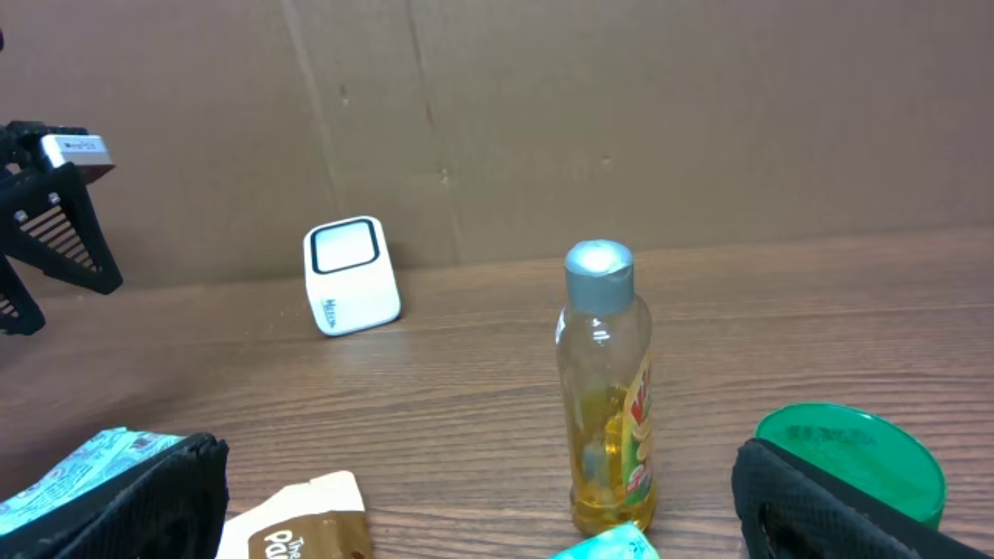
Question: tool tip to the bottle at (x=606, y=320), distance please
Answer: approx. 14.4 cm

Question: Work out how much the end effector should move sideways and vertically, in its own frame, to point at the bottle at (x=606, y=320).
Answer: right: 5.1 cm, down: 4.1 cm

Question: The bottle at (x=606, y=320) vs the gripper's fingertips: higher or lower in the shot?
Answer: higher

